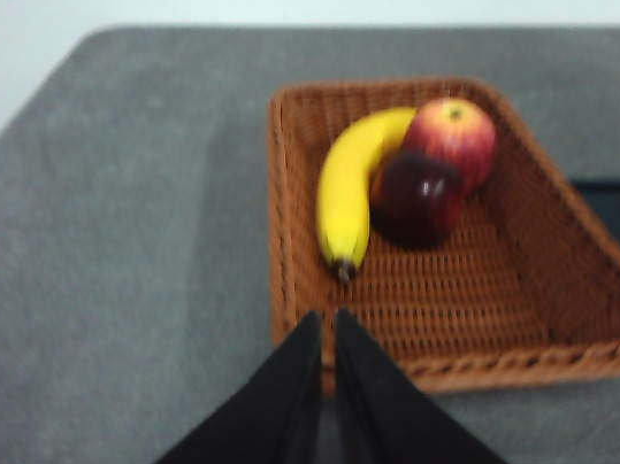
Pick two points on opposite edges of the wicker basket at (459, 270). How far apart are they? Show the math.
Physical size ≈ 19.4 cm
Edges: (270, 241), (602, 228)
Apparent size = √((602 − 270)² + (241 − 228)²) = 332 px
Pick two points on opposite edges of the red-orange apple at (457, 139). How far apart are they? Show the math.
Physical size ≈ 6.8 cm
Edges: (418, 110), (492, 166)
Apparent size = √((492 − 418)² + (166 − 110)²) = 93 px
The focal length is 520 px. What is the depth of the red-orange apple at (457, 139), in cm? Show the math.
Distance from the camera = focal length × physical size ÷ apparent size = 520 × 6.8 ÷ 93 = 38.0 cm
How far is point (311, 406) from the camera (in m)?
0.100
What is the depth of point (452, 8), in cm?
71.0
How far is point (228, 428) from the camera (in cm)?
7.5
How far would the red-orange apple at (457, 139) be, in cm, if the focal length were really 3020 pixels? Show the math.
Distance from the camera = focal length × physical size ÷ apparent size = 3020 × 6.8 ÷ 93 = 220.8 cm
